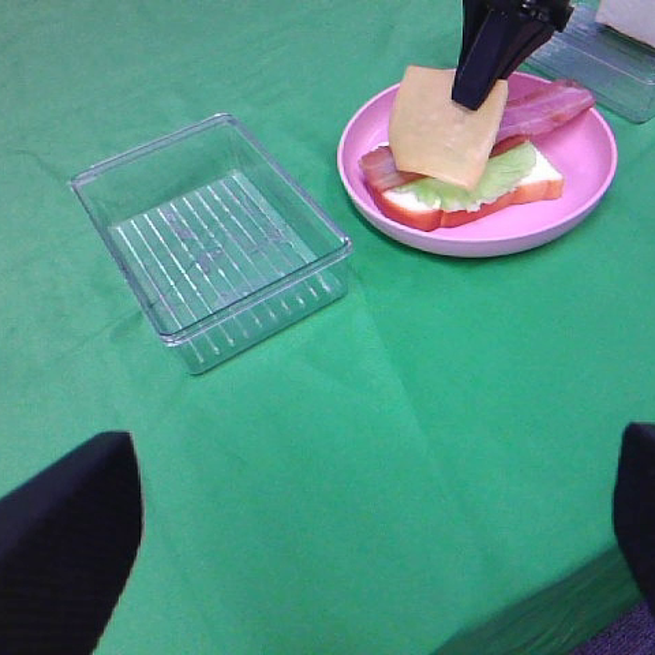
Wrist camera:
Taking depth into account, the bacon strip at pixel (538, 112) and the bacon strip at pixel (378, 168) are 5.3 inches apart.
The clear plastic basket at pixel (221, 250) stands 1.9 inches high.
